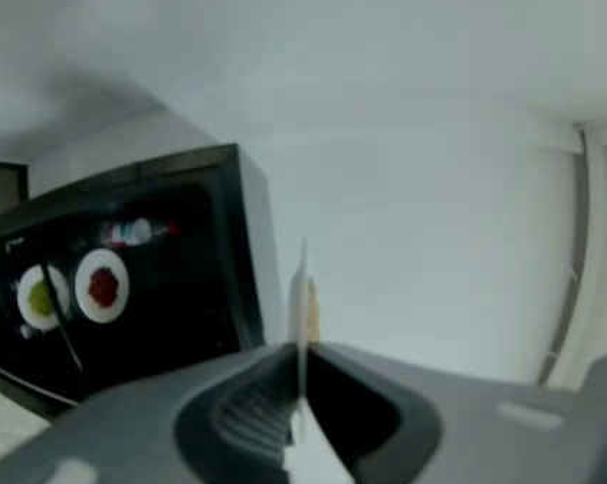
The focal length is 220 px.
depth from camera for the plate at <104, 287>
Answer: 36.1 centimeters.
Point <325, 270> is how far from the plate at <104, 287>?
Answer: 56.5 centimeters.
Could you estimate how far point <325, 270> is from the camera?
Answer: 63.9 centimeters.
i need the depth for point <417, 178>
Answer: 61.4 centimeters.
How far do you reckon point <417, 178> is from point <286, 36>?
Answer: 52.3 centimeters.
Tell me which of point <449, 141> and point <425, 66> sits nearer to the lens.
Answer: Point <425, 66>.
